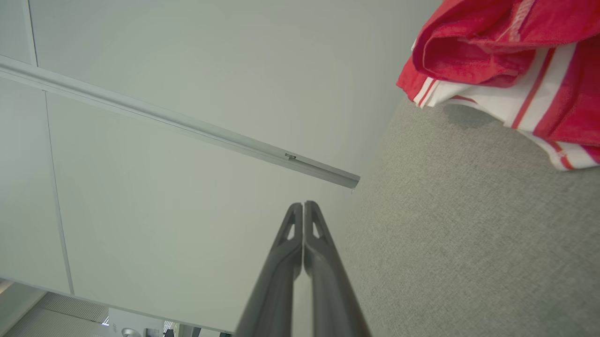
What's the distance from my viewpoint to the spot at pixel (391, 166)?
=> 13.2 in.
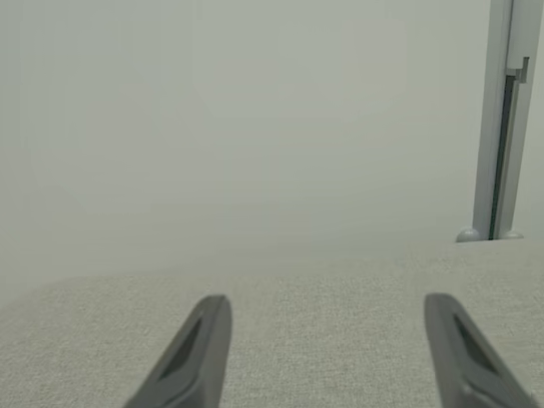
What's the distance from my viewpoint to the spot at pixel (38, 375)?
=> 13.7 in.
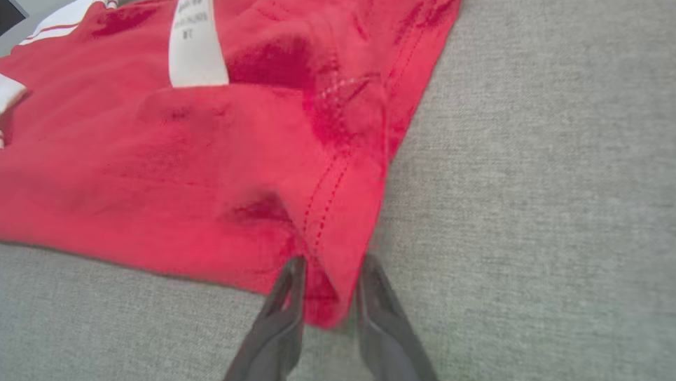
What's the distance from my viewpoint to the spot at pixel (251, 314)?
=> 4.5 in.
